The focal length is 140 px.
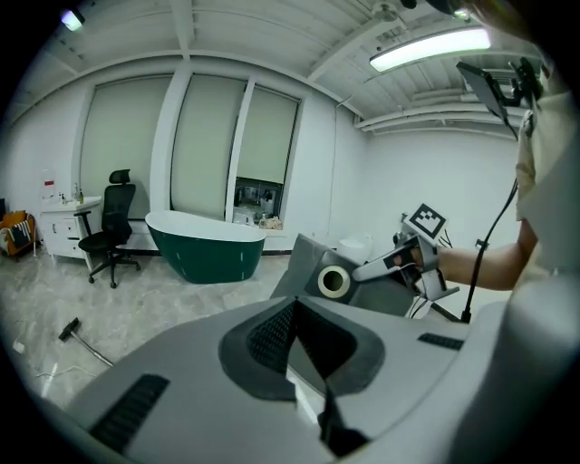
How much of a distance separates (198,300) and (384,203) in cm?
286.8

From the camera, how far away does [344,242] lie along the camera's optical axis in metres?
2.124

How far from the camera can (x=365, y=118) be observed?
6.301 feet

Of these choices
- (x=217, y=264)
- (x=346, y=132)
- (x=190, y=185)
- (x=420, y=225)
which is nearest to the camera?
(x=420, y=225)

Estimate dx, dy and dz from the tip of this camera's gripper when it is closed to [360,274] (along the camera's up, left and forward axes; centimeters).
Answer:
(-2.0, -10.9, 11.0)

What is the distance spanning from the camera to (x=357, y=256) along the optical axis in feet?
6.756

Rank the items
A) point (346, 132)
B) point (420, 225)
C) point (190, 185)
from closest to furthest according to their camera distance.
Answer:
point (420, 225) → point (190, 185) → point (346, 132)

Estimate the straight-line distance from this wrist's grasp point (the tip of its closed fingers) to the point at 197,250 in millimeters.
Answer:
1293

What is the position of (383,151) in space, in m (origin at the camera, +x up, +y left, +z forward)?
(1.458, -1.639, 2.012)

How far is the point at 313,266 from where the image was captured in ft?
0.910

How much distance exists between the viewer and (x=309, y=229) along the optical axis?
7.801ft

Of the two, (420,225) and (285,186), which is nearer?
(420,225)

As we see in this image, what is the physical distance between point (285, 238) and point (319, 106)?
7.414 ft

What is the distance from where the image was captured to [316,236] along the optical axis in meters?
2.479

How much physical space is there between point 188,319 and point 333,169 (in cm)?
271.7

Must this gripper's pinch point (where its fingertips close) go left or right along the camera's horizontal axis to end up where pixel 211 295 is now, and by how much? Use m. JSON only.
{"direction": "left", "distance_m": 0.794}

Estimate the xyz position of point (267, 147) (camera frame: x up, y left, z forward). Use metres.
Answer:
(1.259, 0.373, 1.827)

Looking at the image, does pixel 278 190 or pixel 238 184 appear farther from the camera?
pixel 278 190

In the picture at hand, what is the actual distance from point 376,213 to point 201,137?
2.944m

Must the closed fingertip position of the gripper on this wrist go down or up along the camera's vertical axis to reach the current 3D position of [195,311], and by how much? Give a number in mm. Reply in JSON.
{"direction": "down", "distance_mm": 619}

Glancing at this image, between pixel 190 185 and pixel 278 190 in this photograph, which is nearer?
pixel 190 185

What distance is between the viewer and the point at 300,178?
6.634 feet

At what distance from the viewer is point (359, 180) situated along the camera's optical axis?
2.469 meters

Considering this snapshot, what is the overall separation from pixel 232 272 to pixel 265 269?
52.6 cm

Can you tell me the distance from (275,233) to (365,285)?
1965mm

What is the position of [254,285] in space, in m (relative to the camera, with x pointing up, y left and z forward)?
(-0.593, 0.435, 1.455)

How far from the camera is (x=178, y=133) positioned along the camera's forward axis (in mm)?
1252
